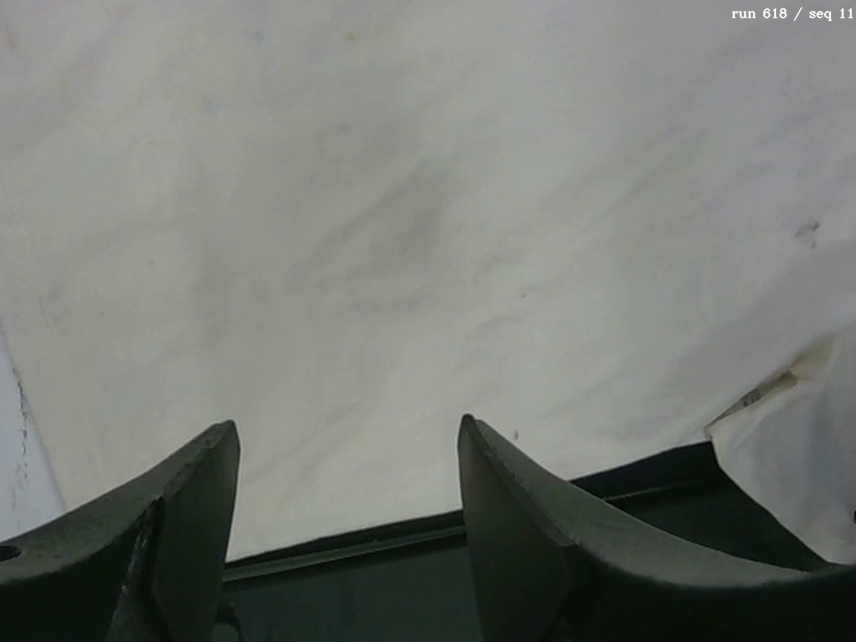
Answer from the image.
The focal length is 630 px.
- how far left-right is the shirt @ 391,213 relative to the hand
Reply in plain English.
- It's 2.1 centimetres to the right.
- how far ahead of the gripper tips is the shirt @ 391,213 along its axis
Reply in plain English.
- Something like 15.9 centimetres.
